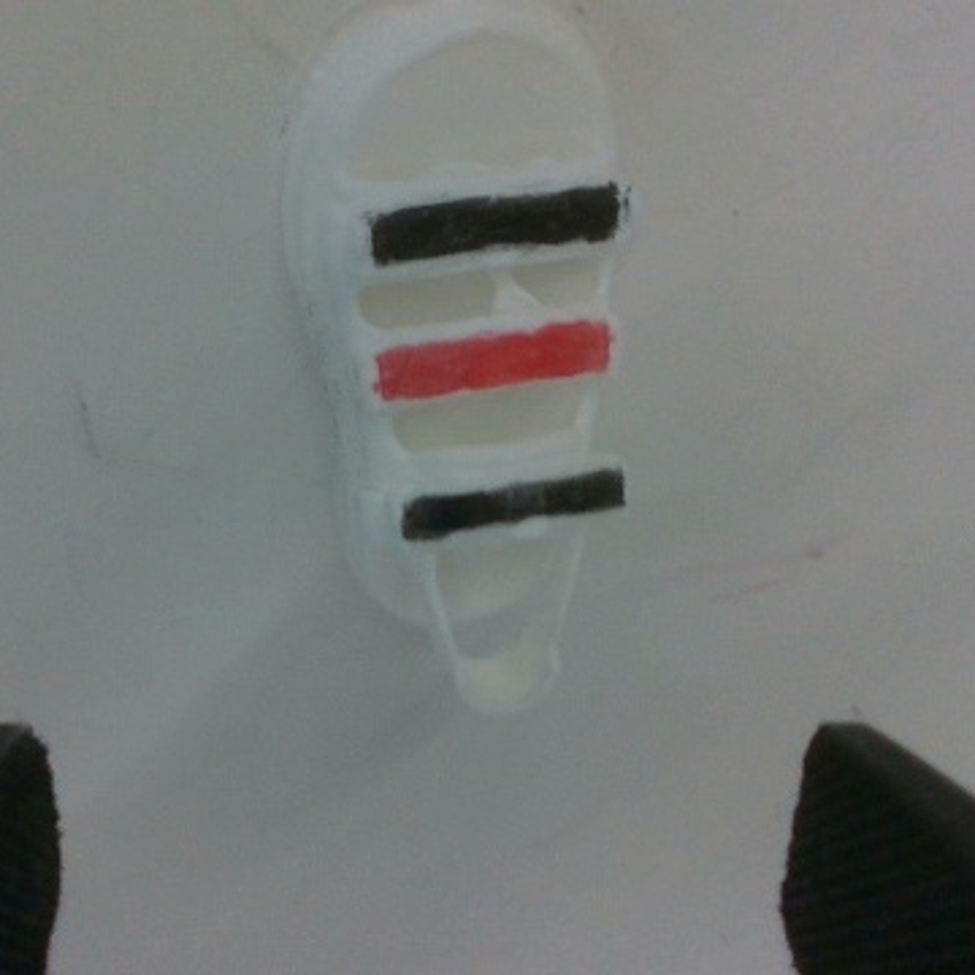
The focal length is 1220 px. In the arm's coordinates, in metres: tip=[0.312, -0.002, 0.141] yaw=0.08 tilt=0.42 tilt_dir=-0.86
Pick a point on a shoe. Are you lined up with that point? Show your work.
Shoe: at (459, 342)
Where the gripper would land: (231, 229)
Error right in the picture ~ 0.029 m
Error up in the picture ~ -0.004 m
Picture right, in the arm's axes = (cos(yaw), sin(yaw)) = (cos(0.08), sin(0.08)) = (0.997, 0.080)
Picture up, in the arm's axes = (-sin(yaw), cos(yaw)) = (-0.080, 0.997)
Move = error right * picture right + error up * picture up = 0.029 * (0.997, 0.080) + (-0.004) * (-0.080, 0.997) = (0.029, -0.002) m
Target = tip + move = (0.312, -0.002) + (0.029, -0.002) = (0.341, -0.004) m
Distance to move = sqrt(0.029**2 + (-0.002)**2) = 0.029 m
Lined up (within 0.02 m)? 0.029 >= 0.02, so no
